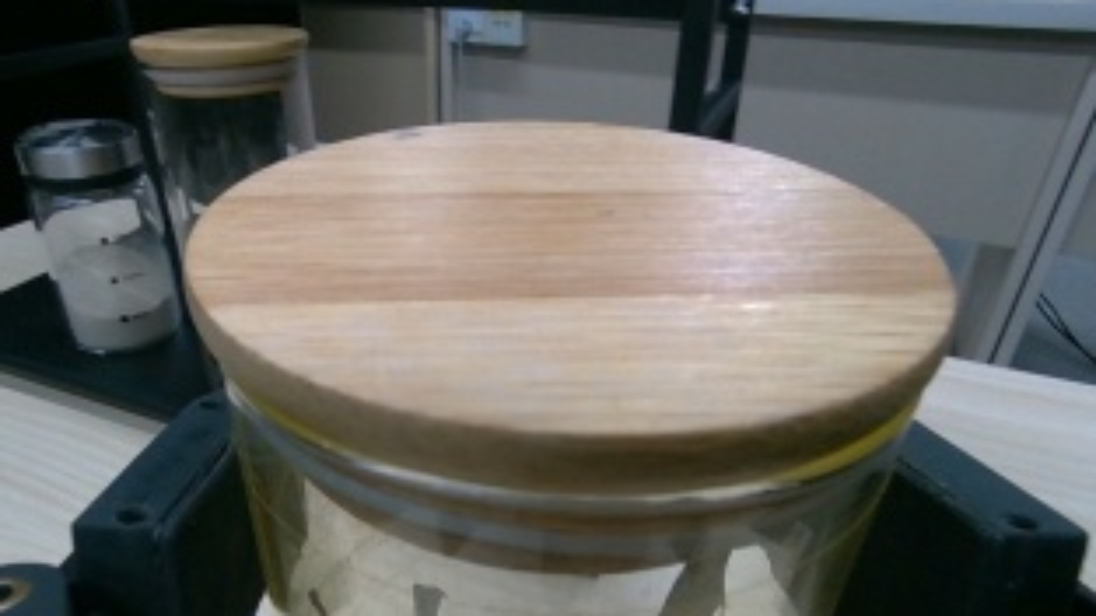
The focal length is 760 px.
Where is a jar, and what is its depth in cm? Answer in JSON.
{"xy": [229, 99], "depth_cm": 28.5}
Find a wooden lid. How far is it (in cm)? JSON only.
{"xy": [530, 306], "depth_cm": 6.1}
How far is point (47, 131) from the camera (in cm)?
36.5
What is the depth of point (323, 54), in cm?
180.1
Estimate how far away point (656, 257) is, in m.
0.069
